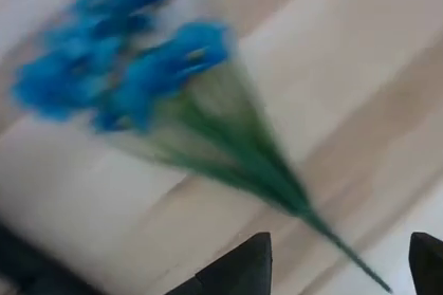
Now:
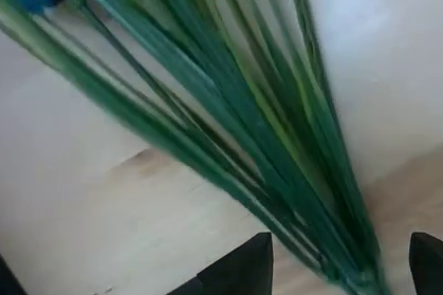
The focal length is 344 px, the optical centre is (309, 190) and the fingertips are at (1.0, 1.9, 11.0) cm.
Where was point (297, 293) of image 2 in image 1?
[276, 230]
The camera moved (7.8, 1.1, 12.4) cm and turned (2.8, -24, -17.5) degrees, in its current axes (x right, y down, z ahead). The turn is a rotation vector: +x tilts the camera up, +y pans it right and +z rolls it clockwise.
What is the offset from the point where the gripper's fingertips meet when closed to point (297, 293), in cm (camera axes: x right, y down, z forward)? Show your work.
Match in image 1: (276, 230)
Lens distortion: small
Without the rotation = (276, 230) rotated by (-2.8, 24, 17.5) degrees = (408, 260)
Disparity in x = 408 − 297 = 111 px
Pixels from centre = 408 − 309 = 99 px
Depth = (focal length × move right − pixels from centre × move ahead) / disparity = (344 × 7.8 − 99 × 12.4) / 111 = (2683.2 − 1227.6) / 111 = 1455.6 / 111 = 13.1 cm
Right of the camera = (x − centre x) × depth / focal length = (297 − 309) × 13.1 / 344 = -0.5 cm
Down from the camera = (y − centre y) × depth / focal length = (293 − 190) × 13.1 / 344 = 3.9 cm
From the fingertips = (right, down, depth) − fingertips = (-0.5, 3.9, 13.1) − (1.0, 1.9, 11.0) = (-1.5, 2.0, 2.1) cm
Between the fingers? no
